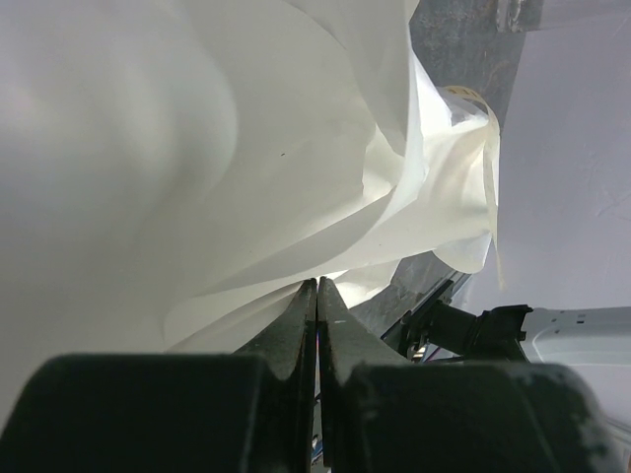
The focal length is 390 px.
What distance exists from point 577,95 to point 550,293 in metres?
0.374

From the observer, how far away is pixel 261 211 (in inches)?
8.37

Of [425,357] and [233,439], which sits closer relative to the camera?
[233,439]

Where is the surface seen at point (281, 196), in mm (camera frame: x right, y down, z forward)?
(-23, -24, 222)

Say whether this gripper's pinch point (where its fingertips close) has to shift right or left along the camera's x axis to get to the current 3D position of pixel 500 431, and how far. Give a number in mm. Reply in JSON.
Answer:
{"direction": "right", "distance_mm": 16}

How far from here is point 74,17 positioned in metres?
0.115

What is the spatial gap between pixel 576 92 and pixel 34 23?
782mm

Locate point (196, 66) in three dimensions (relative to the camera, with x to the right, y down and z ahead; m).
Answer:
(-0.051, -0.070, 0.156)

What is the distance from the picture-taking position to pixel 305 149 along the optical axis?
0.231m

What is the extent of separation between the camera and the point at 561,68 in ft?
2.165

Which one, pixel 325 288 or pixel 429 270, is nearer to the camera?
pixel 325 288

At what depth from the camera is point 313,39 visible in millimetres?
210

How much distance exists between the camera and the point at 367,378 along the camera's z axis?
1.29 inches

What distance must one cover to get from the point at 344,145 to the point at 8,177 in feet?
0.596

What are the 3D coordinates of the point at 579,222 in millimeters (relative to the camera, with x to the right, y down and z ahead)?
(477, -29, 706)

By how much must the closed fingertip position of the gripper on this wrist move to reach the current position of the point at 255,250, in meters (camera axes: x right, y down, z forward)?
(-0.034, -0.012, 0.065)

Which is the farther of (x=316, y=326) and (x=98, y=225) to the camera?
(x=98, y=225)

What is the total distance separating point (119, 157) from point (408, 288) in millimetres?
395

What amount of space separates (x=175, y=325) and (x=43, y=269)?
6.9cm

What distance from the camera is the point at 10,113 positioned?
0.109 meters

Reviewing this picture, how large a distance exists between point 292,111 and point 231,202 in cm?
6.4

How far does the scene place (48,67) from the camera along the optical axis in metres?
0.114

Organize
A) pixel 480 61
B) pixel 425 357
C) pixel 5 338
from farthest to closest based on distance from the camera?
pixel 425 357 > pixel 480 61 > pixel 5 338

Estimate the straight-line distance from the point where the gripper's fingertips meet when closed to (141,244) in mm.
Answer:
75

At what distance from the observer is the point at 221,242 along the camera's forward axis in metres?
0.196

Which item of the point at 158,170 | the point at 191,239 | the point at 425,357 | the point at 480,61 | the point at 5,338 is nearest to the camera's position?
the point at 5,338

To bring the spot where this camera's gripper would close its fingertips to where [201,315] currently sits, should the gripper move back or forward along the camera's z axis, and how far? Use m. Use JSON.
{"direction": "forward", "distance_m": 0.045}
